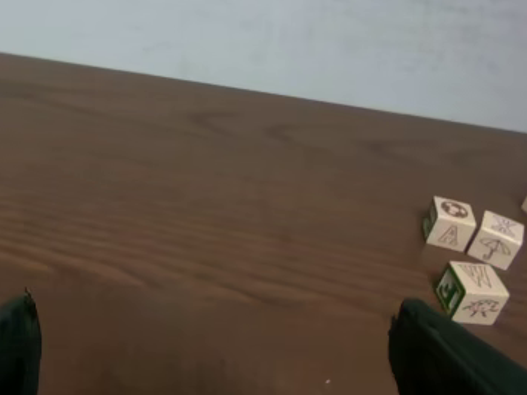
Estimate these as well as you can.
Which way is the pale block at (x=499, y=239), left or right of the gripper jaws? right
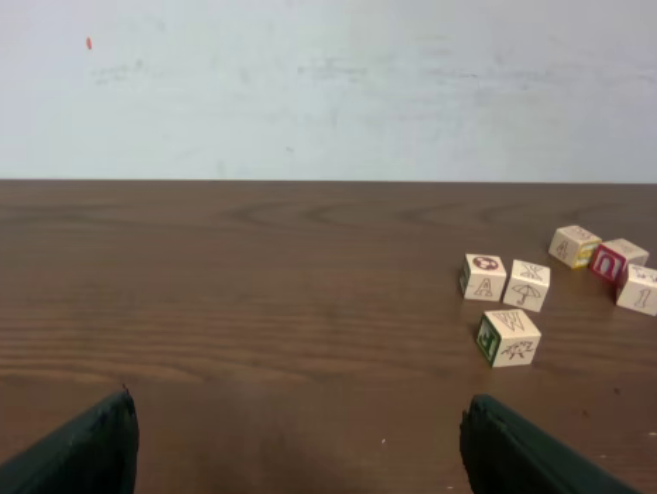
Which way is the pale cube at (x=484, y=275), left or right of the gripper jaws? right
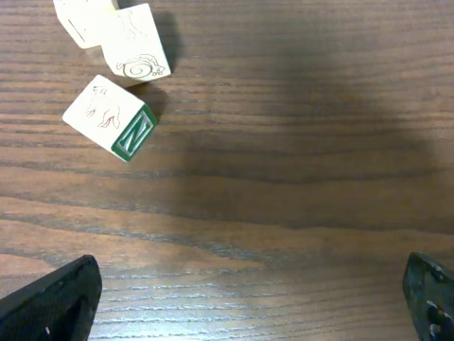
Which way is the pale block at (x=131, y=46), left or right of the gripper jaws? left
